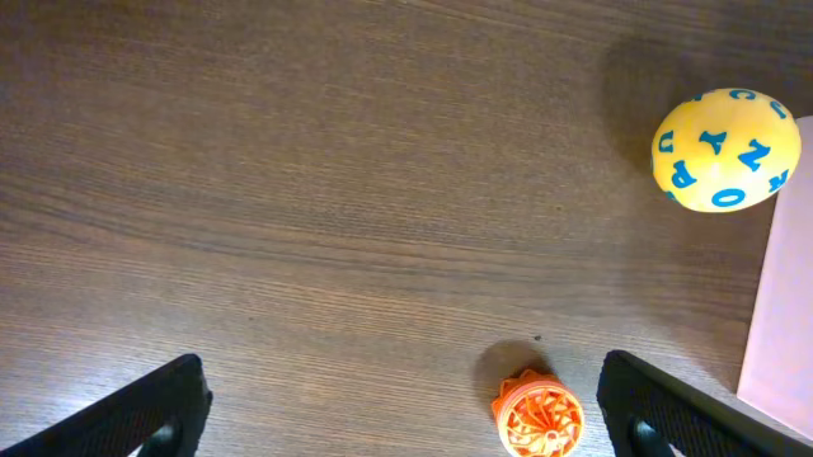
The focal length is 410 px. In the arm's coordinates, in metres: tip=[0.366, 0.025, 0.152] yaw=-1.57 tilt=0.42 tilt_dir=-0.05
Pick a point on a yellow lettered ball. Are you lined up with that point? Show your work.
Yellow lettered ball: at (727, 145)
Where the gripper would land: (399, 272)
Error right in the image ≈ 0.159 m
Error up in the image ≈ 0.073 m
Image right, in the arm's axes = (cos(yaw), sin(yaw)) = (cos(-1.57), sin(-1.57)) = (0.001, -1.000)
Image up, in the arm's axes = (-sin(yaw), cos(yaw)) = (1.000, 0.001)
Move = error right · image right + error up · image up = 0.159 · (0.001, -1.000) + 0.073 · (1.000, 0.001) = (0.073, -0.159) m
Goal = tip + move = (0.366, 0.025) + (0.073, -0.159) = (0.439, -0.134) m
Distance to move = √(0.073² + (-0.159)²) = 0.175 m
Lined up (within 0.02 m)? 0.175 ≥ 0.02, so no
